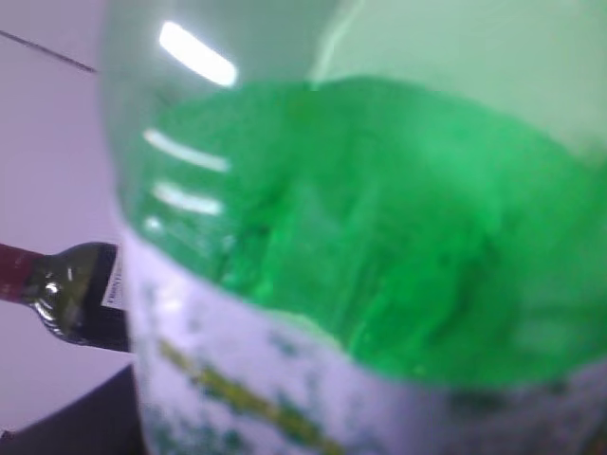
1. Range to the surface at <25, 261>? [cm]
25.8 cm
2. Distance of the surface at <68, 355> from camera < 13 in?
no
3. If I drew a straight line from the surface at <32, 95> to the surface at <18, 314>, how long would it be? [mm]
208 mm
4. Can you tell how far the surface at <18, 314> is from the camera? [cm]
44.0 cm
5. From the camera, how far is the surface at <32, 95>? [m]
0.368 m
